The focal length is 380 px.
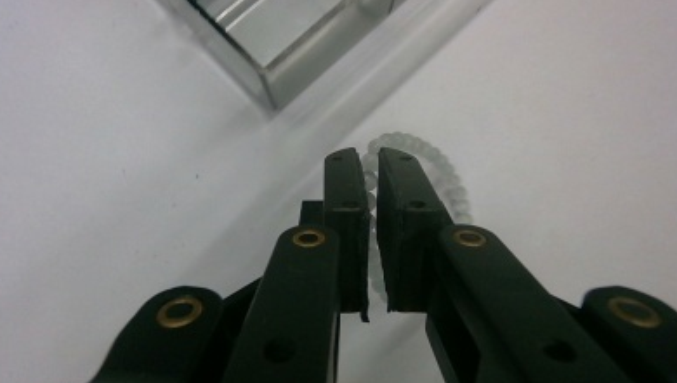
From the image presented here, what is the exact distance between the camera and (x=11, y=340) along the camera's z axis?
140 millimetres

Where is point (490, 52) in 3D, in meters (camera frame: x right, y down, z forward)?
(0.066, -0.061, 0.164)

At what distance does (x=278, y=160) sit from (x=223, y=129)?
27mm

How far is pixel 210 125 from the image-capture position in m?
0.157

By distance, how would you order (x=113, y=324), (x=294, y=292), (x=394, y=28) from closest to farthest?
(x=294, y=292) → (x=113, y=324) → (x=394, y=28)

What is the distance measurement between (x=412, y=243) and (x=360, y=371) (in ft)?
0.260

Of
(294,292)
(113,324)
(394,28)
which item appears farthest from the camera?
(394,28)

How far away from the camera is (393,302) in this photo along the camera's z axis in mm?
90

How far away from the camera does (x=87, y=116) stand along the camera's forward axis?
0.513 feet

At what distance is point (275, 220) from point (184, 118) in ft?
0.188

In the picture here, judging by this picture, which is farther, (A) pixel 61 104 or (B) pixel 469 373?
(A) pixel 61 104

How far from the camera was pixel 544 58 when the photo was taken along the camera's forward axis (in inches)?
6.47

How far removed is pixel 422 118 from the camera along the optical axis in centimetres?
15.9

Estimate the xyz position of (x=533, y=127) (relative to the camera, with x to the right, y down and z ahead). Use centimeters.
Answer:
(8.3, -2.7, 15.9)

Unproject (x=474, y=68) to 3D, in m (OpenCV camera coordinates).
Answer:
(0.059, -0.053, 0.163)

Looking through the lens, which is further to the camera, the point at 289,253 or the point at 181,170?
the point at 181,170

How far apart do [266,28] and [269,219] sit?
0.269ft

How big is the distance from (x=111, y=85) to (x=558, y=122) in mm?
189

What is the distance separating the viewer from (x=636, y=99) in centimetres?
16.1

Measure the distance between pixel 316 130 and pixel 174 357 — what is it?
0.381 ft

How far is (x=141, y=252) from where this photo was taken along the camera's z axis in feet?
0.482

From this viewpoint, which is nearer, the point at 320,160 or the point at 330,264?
the point at 330,264

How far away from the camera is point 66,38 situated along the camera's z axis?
0.162m
